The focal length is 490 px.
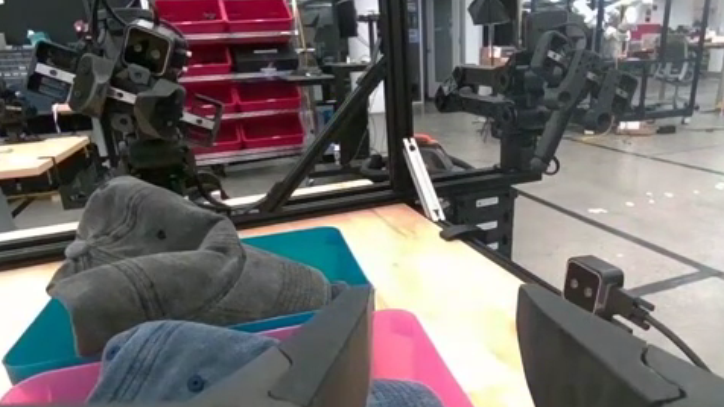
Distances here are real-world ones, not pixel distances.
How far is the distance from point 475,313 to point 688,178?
4.017 m

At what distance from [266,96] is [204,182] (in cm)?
305.0

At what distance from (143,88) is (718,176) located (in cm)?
433.6

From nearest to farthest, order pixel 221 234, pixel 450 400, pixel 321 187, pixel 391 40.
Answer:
pixel 450 400 → pixel 221 234 → pixel 391 40 → pixel 321 187

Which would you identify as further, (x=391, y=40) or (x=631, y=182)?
(x=631, y=182)

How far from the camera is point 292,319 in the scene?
358 millimetres

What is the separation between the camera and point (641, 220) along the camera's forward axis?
288.2 centimetres

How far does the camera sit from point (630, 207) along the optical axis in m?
3.101

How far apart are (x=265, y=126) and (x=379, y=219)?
3234 millimetres

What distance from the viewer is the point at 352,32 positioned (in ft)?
13.848

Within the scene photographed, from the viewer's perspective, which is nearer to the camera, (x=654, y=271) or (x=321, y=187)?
(x=321, y=187)

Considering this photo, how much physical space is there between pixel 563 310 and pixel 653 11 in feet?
17.806

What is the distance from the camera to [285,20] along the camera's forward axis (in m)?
3.947

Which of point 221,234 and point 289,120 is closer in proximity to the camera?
point 221,234

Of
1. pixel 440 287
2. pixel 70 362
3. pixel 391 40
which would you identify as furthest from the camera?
pixel 391 40

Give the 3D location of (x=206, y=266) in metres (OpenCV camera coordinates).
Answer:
(-0.114, 0.047, 0.373)

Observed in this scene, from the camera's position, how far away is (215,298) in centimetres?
36.9

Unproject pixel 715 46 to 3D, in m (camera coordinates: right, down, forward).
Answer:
(3.310, -1.480, 4.376)

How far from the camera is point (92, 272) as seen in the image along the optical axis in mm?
334

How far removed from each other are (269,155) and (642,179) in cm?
287.3

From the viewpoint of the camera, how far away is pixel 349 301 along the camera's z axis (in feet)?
0.315

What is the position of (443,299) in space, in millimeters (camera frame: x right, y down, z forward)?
(85, 101, 505)

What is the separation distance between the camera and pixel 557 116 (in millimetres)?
735
